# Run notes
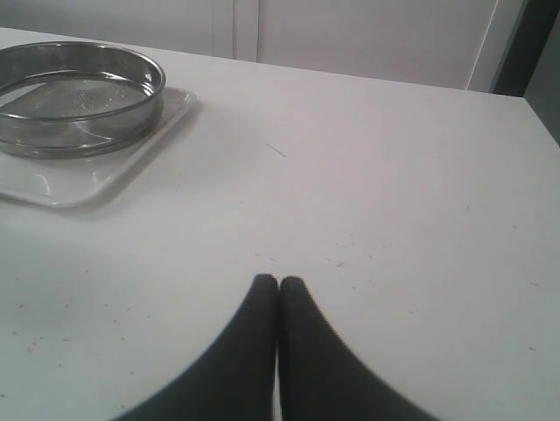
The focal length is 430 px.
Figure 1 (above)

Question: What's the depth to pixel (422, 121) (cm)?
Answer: It's 58.0 cm away.

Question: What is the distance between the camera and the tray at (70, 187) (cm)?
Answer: The tray at (70, 187) sits about 40.5 cm away.

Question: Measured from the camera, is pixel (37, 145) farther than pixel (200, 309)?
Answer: yes

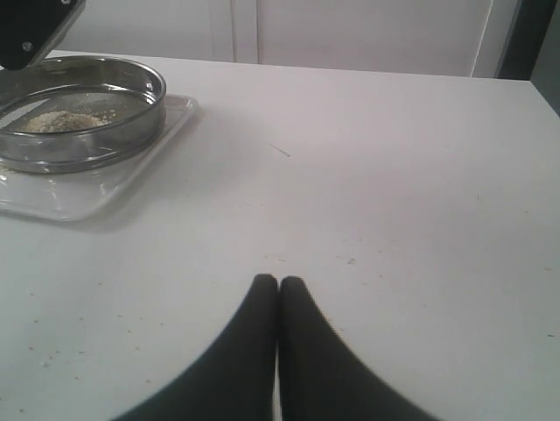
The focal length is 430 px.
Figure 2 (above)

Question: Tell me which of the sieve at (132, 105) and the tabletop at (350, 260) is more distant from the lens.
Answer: The sieve is farther.

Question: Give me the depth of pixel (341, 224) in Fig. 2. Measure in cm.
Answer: Close to 38.6 cm.

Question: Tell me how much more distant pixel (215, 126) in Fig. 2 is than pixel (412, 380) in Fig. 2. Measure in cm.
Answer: About 27.1 cm further away.

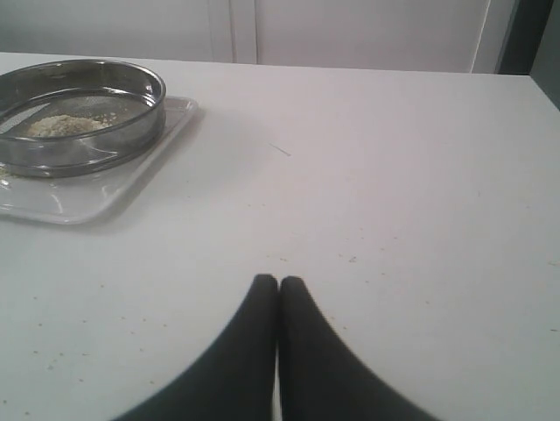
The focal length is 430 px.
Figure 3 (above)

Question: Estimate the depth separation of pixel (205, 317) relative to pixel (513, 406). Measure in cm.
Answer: Looks like 5.3 cm.

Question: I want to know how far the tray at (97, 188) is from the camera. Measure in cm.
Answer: I'd estimate 43.2 cm.

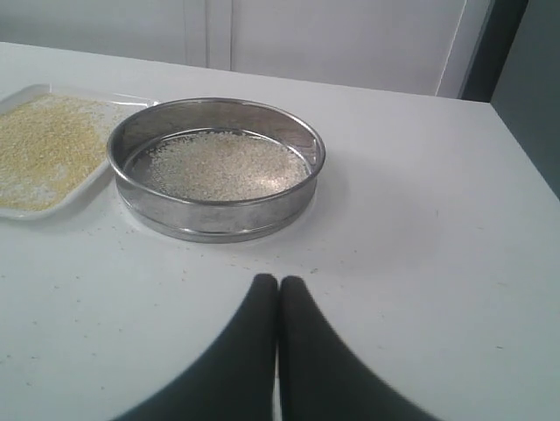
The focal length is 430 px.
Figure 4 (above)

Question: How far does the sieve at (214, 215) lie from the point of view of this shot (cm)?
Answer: Maybe 34.7 cm.

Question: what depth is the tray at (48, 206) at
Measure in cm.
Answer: About 38.7 cm.

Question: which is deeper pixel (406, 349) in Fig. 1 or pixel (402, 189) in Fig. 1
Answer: My answer is pixel (402, 189) in Fig. 1.

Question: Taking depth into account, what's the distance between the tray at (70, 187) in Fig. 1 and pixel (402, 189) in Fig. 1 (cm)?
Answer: Best guess: 32.4 cm.

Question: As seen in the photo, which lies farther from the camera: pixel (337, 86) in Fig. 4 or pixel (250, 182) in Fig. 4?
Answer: pixel (337, 86) in Fig. 4

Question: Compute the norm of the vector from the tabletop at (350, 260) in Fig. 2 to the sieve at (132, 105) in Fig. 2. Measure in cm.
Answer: Roughly 35.7 cm in a straight line.

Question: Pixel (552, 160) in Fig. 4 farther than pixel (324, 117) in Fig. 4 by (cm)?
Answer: Looks like 16.4 cm.

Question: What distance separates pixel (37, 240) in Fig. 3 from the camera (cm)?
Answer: The depth is 37.3 cm.

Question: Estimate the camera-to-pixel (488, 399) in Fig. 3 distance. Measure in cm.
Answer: The camera is 25.6 cm from pixel (488, 399) in Fig. 3.

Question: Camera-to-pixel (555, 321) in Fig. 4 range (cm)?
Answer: 33.4 cm from the camera.

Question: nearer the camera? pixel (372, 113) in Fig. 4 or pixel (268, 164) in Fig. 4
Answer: Pixel (268, 164) in Fig. 4 is closer to the camera.

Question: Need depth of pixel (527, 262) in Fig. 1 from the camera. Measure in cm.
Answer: It's 36.9 cm away.

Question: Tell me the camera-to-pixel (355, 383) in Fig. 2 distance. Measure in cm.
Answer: It's roughly 6.9 cm from the lens.

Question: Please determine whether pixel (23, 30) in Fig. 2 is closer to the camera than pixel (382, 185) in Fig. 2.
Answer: yes

